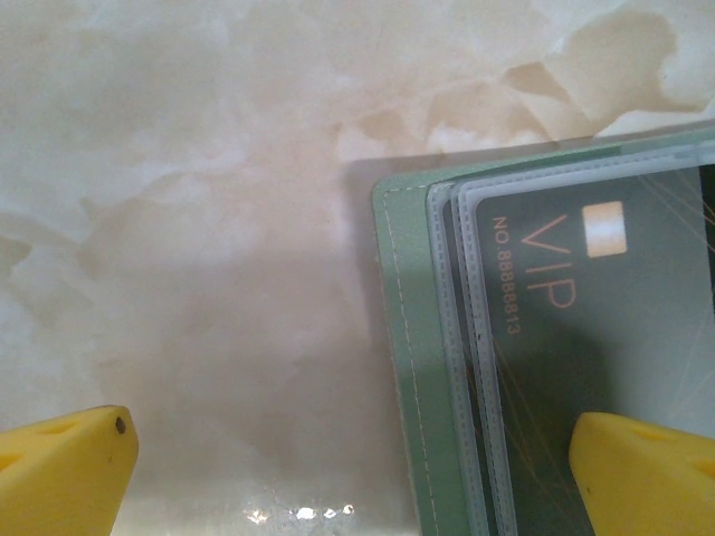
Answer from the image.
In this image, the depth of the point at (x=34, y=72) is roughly 10.6 cm.
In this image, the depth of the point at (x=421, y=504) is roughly 9.7 cm.
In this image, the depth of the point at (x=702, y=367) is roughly 9.3 cm.
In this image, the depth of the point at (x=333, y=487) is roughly 10.5 cm.
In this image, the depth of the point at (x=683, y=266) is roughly 9.2 cm.
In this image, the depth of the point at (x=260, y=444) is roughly 10.5 cm.
